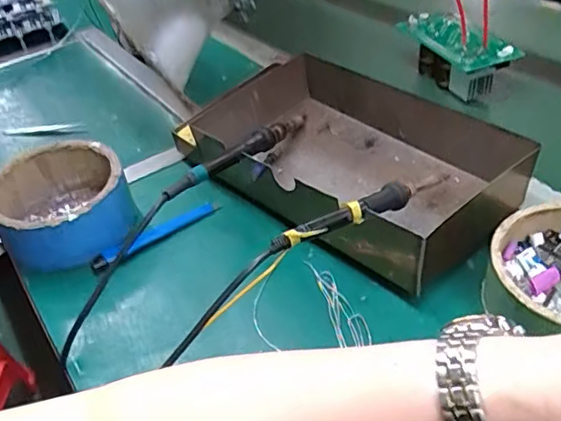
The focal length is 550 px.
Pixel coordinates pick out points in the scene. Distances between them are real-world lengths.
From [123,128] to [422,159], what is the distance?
0.41m

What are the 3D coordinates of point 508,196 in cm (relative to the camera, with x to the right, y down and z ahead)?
(18.6, -1.1, 45.4)

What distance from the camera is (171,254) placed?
0.51 m

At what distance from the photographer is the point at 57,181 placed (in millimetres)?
588

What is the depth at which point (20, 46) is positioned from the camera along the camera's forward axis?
1031 mm

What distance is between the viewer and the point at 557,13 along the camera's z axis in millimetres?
823

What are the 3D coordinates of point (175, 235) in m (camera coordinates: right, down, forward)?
(-0.099, 0.023, 0.521)

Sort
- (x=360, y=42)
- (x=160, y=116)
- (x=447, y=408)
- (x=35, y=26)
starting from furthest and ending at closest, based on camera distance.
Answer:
1. (x=360, y=42)
2. (x=35, y=26)
3. (x=160, y=116)
4. (x=447, y=408)

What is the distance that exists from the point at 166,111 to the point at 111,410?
0.53 meters

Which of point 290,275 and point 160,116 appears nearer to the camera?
point 290,275

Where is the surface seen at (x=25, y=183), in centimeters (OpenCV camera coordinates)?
(-26.3, -2.8, 56.9)

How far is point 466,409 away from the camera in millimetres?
191

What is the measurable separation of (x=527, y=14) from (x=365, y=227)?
21.88 inches

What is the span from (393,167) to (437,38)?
0.766ft

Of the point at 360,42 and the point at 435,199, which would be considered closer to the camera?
the point at 435,199

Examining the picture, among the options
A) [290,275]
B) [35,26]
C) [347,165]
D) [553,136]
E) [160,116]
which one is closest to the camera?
[290,275]

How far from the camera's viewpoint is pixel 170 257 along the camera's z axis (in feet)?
1.68

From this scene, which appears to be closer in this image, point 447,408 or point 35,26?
point 447,408

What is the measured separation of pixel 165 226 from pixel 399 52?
0.91m

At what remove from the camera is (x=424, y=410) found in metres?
0.20

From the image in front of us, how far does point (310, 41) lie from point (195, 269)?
0.77 m

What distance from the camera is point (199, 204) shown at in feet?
1.77

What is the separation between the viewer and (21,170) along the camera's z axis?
57.0cm
